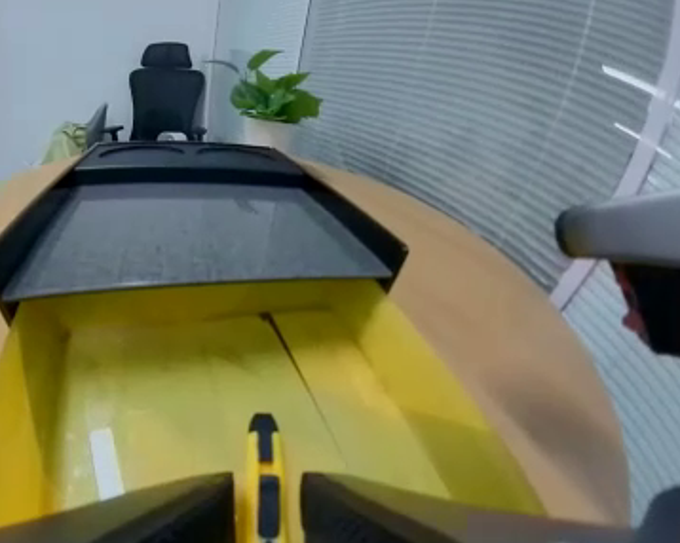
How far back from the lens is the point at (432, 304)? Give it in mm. ~297 mm
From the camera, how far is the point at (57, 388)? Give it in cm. ~9.0 cm
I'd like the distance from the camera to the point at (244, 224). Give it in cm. ~17.3 cm
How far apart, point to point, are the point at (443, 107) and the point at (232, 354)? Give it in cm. ~78.6 cm
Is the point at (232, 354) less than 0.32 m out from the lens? yep
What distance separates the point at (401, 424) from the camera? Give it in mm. ~153 mm
